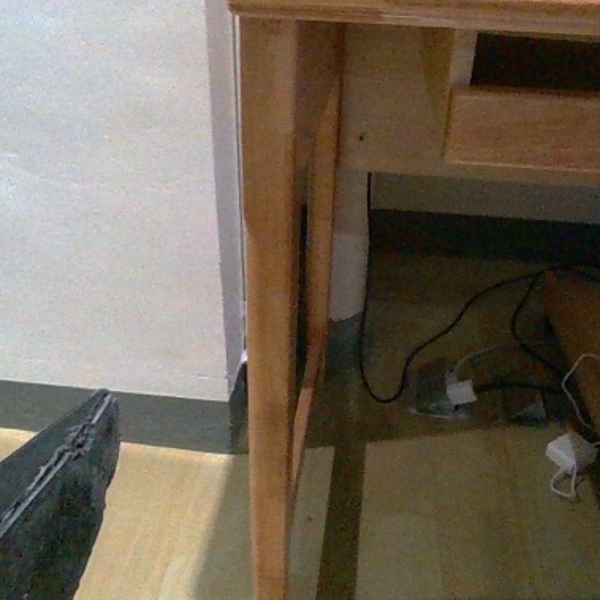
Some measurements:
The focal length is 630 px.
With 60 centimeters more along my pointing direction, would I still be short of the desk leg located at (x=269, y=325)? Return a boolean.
False
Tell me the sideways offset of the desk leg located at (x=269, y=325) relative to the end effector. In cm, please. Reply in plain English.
4.3 centimeters left to line up with the desk leg located at (x=269, y=325).
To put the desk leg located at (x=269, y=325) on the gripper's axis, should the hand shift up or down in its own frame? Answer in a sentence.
For pointing at the desk leg located at (x=269, y=325), the required vertical shift in the tool frame is down.
